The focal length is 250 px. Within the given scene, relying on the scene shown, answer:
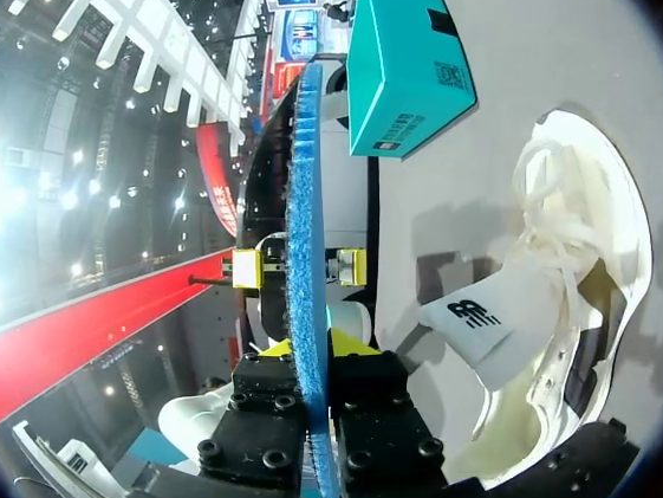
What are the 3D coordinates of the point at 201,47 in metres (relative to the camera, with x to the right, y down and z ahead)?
(-3.582, -5.612, 4.609)

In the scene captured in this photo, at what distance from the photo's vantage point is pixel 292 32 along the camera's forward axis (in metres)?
4.842

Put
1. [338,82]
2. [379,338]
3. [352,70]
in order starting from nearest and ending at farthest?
[352,70]
[379,338]
[338,82]

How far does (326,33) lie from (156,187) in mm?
5537

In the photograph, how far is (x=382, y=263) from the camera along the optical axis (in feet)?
2.851

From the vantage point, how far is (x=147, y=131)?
390.2cm

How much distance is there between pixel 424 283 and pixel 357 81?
0.545 metres

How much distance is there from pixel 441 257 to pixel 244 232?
2.369 m

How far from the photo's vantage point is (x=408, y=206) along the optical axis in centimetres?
60.1

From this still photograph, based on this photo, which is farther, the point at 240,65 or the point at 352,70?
the point at 240,65

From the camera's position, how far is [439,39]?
24.5 cm

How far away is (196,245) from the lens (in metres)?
5.764

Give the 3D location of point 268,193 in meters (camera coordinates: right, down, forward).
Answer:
(-0.665, -0.591, 2.573)

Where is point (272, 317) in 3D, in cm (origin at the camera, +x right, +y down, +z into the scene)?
(-5.8, 6.9, 24.0)

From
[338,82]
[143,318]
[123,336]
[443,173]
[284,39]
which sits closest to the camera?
[443,173]

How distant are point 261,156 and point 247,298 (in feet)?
5.037

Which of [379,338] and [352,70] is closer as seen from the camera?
[352,70]

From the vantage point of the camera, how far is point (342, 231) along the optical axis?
254.4 centimetres

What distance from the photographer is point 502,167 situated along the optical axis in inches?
9.42

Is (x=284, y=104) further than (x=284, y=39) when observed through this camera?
No

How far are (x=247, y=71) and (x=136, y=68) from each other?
3178 mm

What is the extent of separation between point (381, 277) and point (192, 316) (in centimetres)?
612.2

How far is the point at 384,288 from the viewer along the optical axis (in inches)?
32.79
